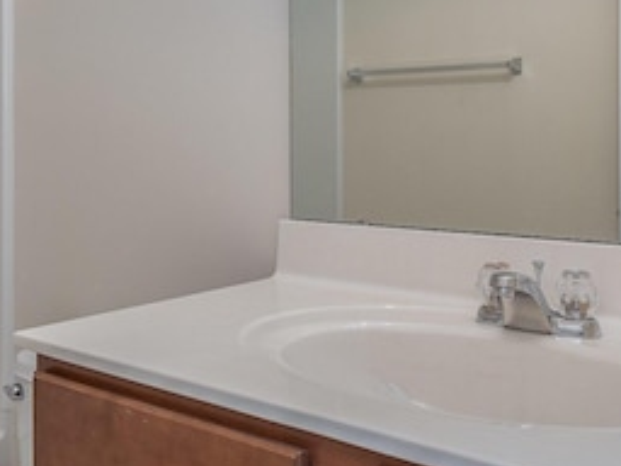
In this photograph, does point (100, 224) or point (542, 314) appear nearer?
point (542, 314)

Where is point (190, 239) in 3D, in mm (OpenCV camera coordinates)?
(-242, 10, 1540)

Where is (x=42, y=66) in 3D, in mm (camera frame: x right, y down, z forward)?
(-634, -391, 1752)

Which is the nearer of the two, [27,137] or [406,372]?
[406,372]

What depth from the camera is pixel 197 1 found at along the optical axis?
1475 millimetres

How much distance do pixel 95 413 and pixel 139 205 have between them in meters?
0.75

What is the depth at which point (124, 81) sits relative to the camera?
1603 mm

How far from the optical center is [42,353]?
3.21 ft

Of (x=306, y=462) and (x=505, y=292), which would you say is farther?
(x=505, y=292)

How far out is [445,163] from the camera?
1.28 m

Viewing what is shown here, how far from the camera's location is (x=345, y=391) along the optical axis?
0.80 m

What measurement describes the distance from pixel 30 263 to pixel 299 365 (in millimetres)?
1071

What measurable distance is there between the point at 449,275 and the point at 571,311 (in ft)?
0.69

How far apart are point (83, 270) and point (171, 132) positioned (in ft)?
1.34

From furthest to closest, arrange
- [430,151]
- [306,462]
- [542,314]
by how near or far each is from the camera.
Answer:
1. [430,151]
2. [542,314]
3. [306,462]

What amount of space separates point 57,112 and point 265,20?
615 mm

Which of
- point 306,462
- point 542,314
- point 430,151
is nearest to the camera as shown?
point 306,462

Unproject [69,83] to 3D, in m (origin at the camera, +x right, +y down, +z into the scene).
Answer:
(-0.55, -0.34, 1.71)

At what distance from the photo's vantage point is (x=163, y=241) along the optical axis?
1.58 m

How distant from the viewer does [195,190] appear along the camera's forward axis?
1.52m

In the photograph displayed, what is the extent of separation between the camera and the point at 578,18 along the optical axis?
115 centimetres

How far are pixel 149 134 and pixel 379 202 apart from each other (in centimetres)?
53

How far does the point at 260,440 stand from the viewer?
78 cm
